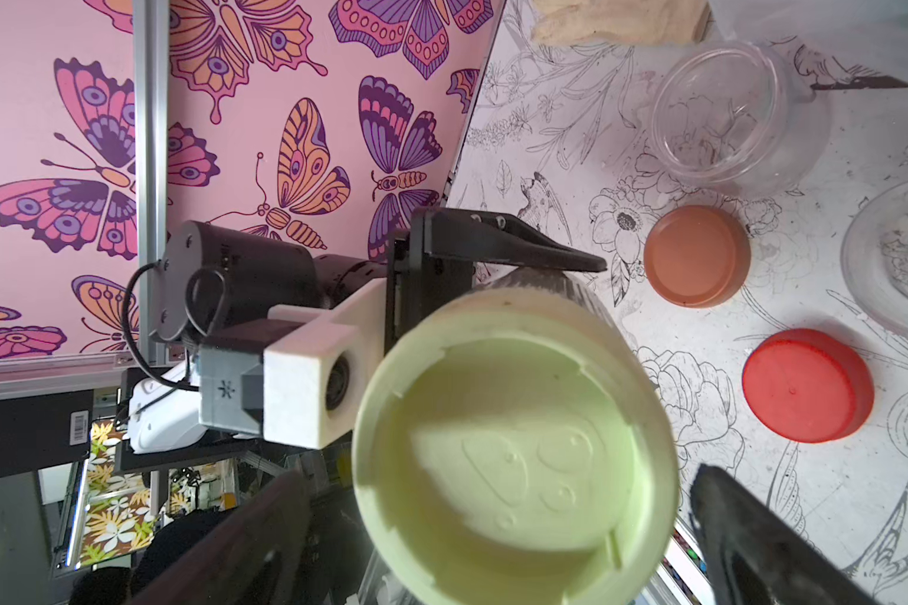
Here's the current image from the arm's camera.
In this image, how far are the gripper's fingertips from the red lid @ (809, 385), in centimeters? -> 26.7 cm in a straight line.
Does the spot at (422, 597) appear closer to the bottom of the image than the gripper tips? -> Yes.
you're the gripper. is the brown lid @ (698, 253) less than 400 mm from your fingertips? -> yes
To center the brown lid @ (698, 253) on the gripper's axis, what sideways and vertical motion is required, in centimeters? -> In the gripper's own frame, pointing the fingers straight at the brown lid @ (698, 253) calls for a shift of 16.5 cm to the right and 5.0 cm down.
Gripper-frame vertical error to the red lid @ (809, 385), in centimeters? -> For the arm to point straight at the red lid @ (809, 385), its up/down shift in the gripper frame is 9.5 cm down.
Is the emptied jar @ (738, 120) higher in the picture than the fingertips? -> Yes.
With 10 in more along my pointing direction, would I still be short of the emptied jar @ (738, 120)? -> no
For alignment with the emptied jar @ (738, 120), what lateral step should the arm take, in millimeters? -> For the emptied jar @ (738, 120): 142 mm to the right.
